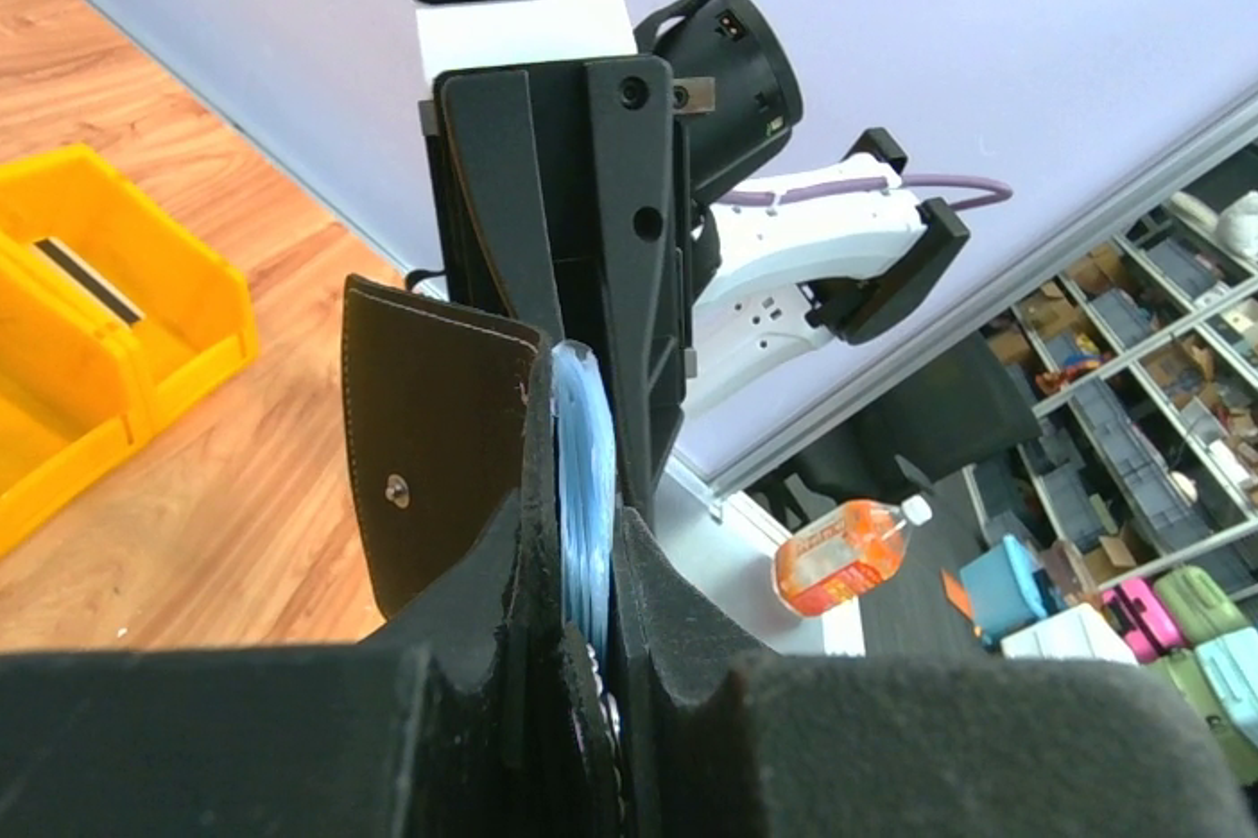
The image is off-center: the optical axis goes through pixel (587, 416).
> Find the orange bottle in the camera frame (x right, y down, z forward) and report its coordinates in cm.
[29.8, 16.5, 91.1]
